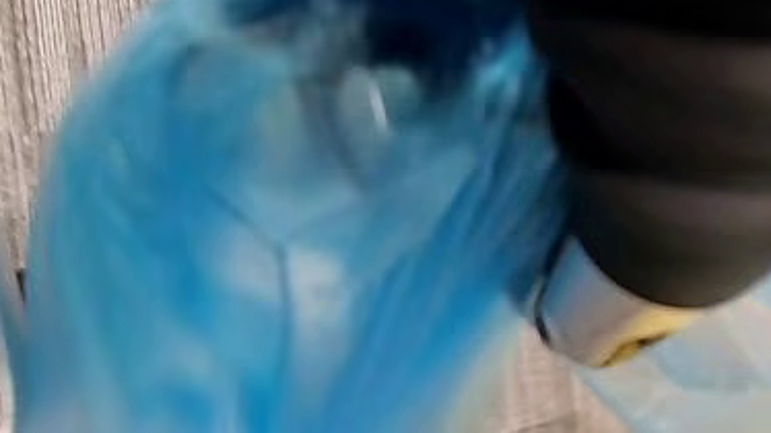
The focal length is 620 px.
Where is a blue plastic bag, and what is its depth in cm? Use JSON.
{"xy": [297, 215], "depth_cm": 8.1}
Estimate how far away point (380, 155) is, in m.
0.080
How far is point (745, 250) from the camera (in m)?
0.069
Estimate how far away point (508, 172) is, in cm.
8.2
